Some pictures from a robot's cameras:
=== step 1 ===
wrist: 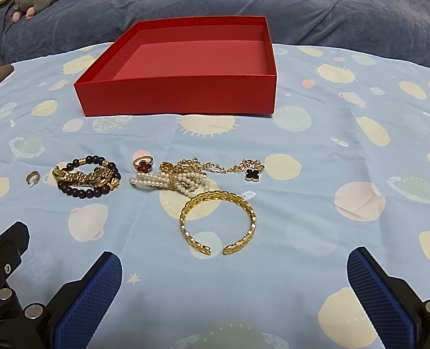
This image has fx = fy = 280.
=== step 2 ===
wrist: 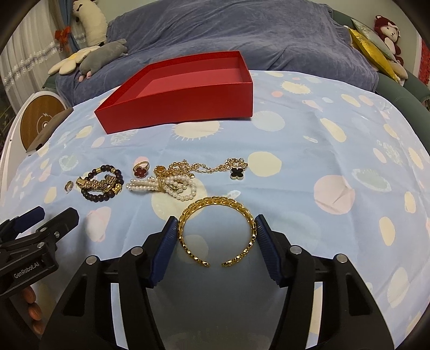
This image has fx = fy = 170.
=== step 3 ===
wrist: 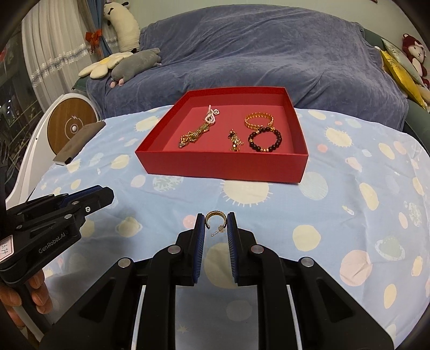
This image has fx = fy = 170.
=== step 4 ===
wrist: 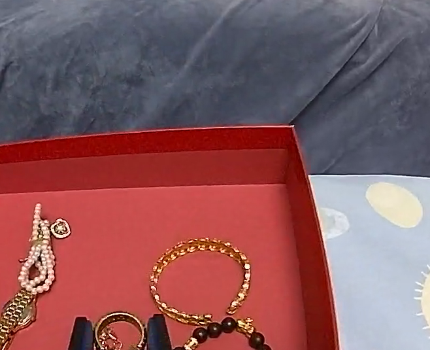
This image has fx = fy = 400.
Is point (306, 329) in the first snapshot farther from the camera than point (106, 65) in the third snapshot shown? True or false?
False.
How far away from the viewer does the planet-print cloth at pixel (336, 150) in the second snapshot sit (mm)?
162 mm.
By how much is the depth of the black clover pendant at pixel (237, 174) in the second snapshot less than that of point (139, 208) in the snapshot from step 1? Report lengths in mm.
72 mm.
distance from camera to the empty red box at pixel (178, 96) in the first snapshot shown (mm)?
297 mm.
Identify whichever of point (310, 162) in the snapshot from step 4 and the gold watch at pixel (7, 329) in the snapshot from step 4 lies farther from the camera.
Point (310, 162) in the snapshot from step 4.
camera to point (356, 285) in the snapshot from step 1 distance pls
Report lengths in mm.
98 mm.
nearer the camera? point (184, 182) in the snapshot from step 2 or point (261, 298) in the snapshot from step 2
Point (261, 298) in the snapshot from step 2.
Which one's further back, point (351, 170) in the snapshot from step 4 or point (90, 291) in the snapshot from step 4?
Point (351, 170) in the snapshot from step 4.
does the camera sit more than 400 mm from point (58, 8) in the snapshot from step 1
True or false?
True.
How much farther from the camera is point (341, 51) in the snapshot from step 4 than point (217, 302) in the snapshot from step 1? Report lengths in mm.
475 mm.
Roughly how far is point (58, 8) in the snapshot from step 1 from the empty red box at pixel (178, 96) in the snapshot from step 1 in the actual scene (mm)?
1055 mm.
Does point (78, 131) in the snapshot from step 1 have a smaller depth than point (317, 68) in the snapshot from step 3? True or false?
True.
